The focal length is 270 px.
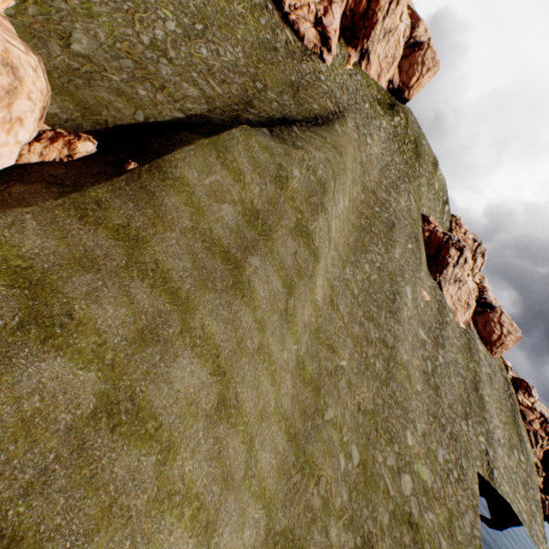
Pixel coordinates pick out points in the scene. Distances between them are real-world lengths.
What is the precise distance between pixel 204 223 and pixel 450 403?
102ft

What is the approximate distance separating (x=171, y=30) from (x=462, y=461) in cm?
4604

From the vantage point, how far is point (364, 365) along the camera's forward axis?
21984mm

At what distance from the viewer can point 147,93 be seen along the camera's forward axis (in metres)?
18.8

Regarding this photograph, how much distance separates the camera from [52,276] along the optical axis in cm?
810

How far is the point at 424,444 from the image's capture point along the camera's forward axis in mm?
23031

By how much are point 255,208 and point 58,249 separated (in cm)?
918

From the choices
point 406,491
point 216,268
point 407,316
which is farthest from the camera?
point 407,316

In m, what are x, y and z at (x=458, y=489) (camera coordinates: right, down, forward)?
(15.57, 18.19, 23.23)

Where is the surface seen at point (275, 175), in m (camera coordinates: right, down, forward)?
(0.08, -5.98, 16.58)

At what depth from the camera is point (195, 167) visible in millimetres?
13039

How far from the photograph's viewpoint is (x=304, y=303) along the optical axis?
17.5 m

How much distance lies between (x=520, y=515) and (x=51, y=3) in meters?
57.3

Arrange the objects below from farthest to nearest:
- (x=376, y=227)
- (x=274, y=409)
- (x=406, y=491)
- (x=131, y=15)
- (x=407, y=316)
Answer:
(x=376, y=227) > (x=407, y=316) > (x=131, y=15) > (x=406, y=491) > (x=274, y=409)

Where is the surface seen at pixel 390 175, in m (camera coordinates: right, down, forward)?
(17.69, -15.08, 41.78)

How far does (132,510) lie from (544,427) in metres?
60.9

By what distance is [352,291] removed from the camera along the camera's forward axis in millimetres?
24359

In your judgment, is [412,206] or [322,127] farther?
[412,206]

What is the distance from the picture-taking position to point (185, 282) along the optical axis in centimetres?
1089

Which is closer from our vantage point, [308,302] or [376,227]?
[308,302]

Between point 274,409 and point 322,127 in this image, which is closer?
point 274,409

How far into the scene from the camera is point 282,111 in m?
26.0

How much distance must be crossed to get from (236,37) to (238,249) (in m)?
27.8
